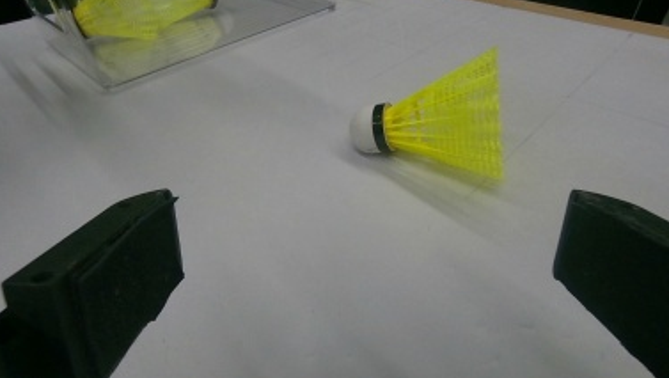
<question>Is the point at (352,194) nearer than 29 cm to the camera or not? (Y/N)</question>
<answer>Y.</answer>
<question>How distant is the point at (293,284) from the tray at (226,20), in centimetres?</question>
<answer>~32.7 cm.</answer>
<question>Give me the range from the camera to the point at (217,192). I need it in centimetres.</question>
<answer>~20.1 cm.</answer>
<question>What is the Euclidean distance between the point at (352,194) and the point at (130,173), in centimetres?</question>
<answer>~12.5 cm.</answer>
